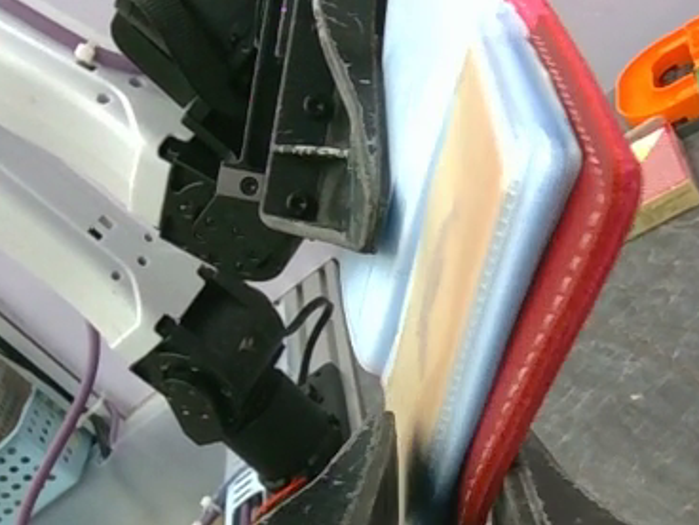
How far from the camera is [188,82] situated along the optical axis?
354 mm

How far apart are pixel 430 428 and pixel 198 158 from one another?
0.920 ft

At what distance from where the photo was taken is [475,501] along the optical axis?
0.114m

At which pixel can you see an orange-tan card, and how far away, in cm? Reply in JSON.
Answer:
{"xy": [451, 312], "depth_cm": 11.8}

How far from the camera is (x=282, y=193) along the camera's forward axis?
249 mm

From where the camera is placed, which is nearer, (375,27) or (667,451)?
(375,27)

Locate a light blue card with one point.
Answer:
(413, 84)

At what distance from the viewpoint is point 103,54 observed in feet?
1.311

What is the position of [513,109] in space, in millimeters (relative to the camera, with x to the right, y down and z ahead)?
(21, -19, 102)

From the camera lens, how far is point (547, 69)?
11.0 cm

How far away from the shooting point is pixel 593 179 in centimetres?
9.0

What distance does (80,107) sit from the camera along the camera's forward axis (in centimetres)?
39.5

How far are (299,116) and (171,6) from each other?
0.114 meters

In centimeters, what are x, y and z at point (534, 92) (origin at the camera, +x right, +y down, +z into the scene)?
(2.4, -2.2, 10.4)

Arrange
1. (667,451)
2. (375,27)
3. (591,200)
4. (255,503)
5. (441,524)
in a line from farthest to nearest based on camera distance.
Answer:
(255,503), (667,451), (375,27), (441,524), (591,200)

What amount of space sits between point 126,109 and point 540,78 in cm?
31.2

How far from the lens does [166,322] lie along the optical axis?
49.3 centimetres

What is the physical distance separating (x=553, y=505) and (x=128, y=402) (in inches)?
33.66

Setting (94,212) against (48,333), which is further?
(48,333)
